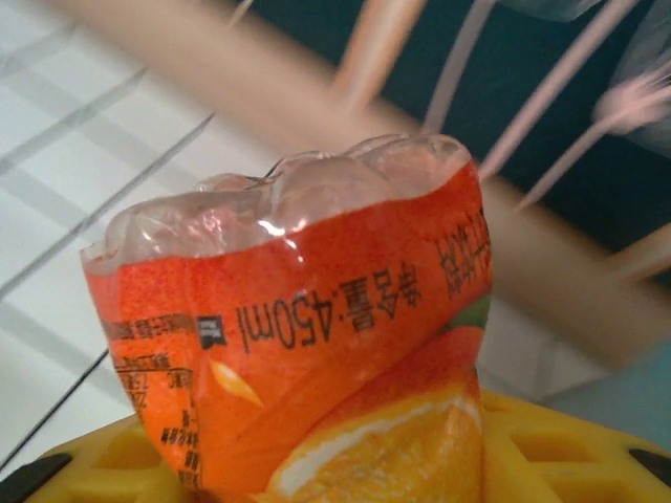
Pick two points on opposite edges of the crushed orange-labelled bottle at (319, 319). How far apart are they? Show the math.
Actual size ~ 6.0 cm
Edge pixels: (100, 319), (486, 319)
Apparent size = 486 - 100 = 386 px
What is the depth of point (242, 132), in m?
0.514
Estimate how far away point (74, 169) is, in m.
0.418
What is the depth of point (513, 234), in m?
0.478
